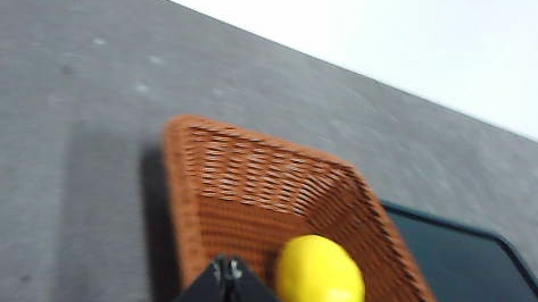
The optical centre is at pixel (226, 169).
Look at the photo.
In the camera frame (x right, y down, z forward), what are the coordinates of the lemon if the origin is placed at the point where the gripper's fingertips meet? Use inches. 2.4, 1.8, 7.8
